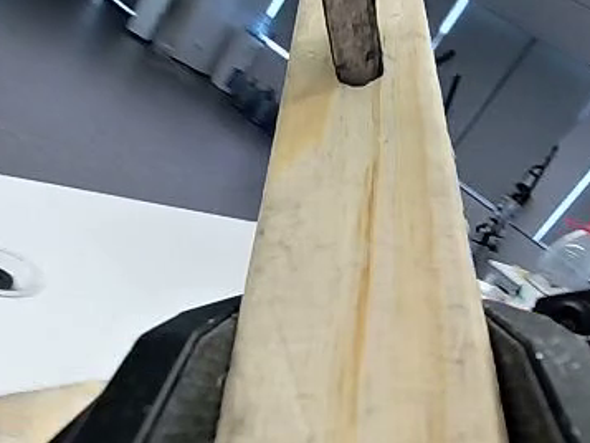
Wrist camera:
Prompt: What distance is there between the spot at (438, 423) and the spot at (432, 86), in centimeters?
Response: Around 7.2 cm.

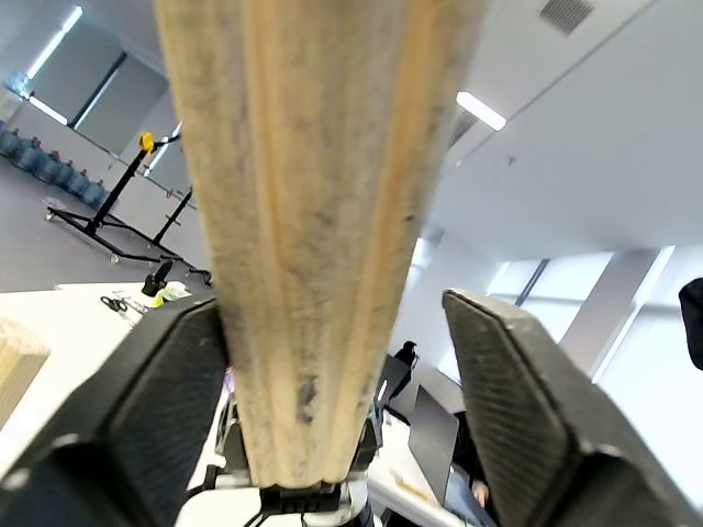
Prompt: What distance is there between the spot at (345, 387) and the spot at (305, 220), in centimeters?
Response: Around 5.2 cm.

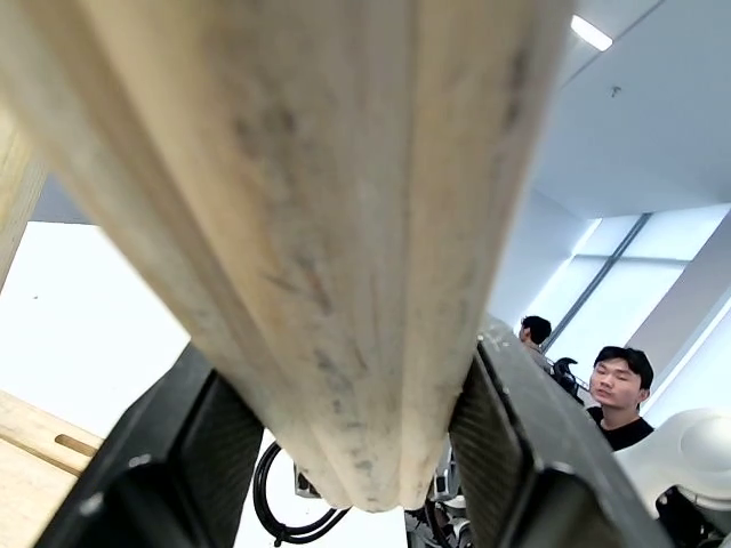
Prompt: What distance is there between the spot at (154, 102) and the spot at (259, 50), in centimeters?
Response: Around 1.1 cm.

